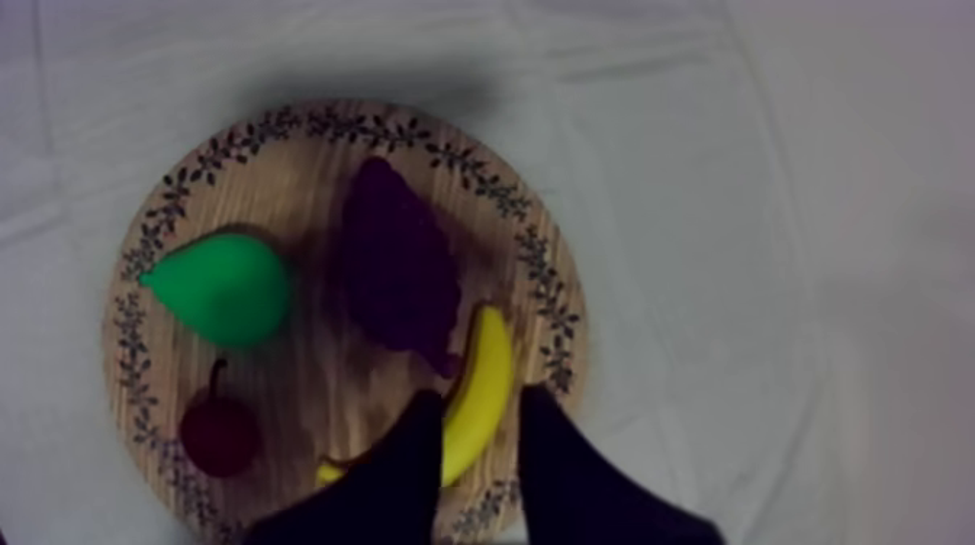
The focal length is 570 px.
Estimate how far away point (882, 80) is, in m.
0.352
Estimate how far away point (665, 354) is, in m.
0.393
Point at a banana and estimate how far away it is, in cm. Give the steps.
Pixel: (488, 355)
Endpoints: (453, 482), (503, 323)
Apparent size = sqrt((503 - 453)**2 + (482 - 323)**2) = 167 px
Real size ~ 9.9 cm
Depth = focal length * real size / apparent size = 570 * 9.9 / 167 = 33.8 cm
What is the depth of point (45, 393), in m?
0.263
